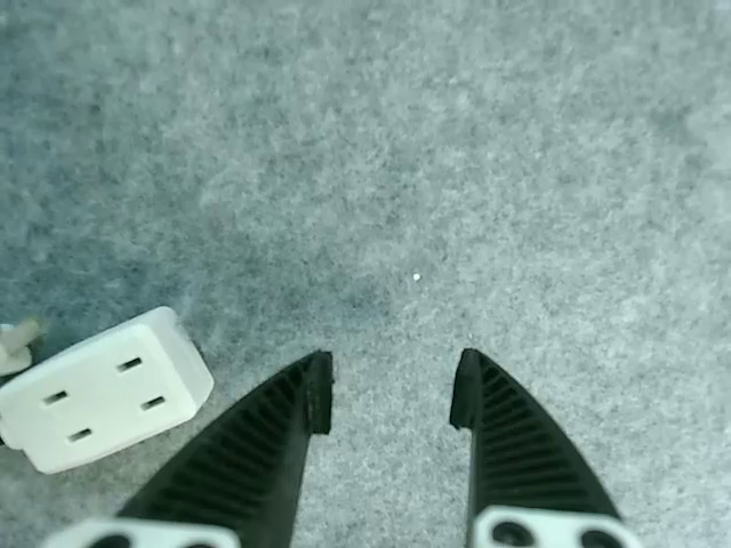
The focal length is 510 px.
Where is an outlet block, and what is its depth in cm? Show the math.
Pixel: (103, 387)
Opposite edges: (77, 344), (124, 448)
Size in pixels = sqrt((124 - 77)^2 + (448 - 344)^2) = 114 px
True size: about 2.9 cm
Depth = focal length * true size / size in pixels = 510 * 2.9 / 114 = 13.0 cm
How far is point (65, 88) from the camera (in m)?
0.13
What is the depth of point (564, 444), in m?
0.09
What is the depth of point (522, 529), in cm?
7.3
